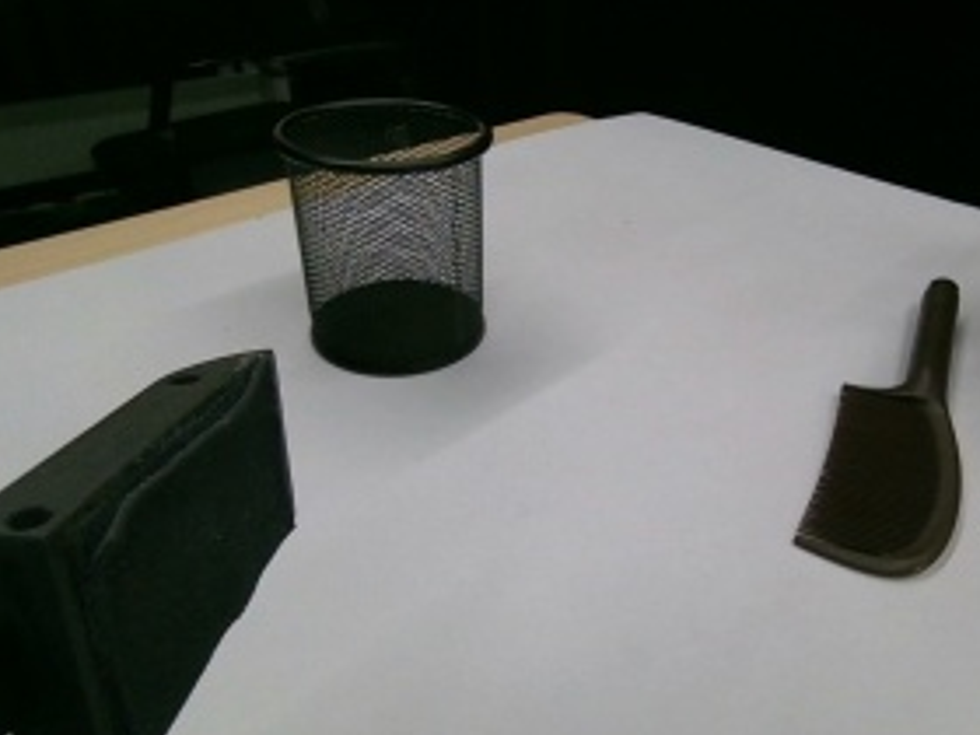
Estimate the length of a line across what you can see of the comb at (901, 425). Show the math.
Real size ≈ 4.9 cm
Edge pixels: (837, 404), (953, 442)
Size in pixels = √((953 − 837)² + (442 − 404)²) = 122 px
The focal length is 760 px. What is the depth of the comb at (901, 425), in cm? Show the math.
Distance from the camera = focal length × real size / size in pixels = 760 × 4.9 / 122 = 30.5 cm
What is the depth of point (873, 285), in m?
0.453
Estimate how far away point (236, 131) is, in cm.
126.2
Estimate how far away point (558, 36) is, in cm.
146.2
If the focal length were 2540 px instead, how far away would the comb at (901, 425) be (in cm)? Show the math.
Distance from the camera = focal length × real size / size in pixels = 2540 × 4.9 / 122 = 102.0 cm
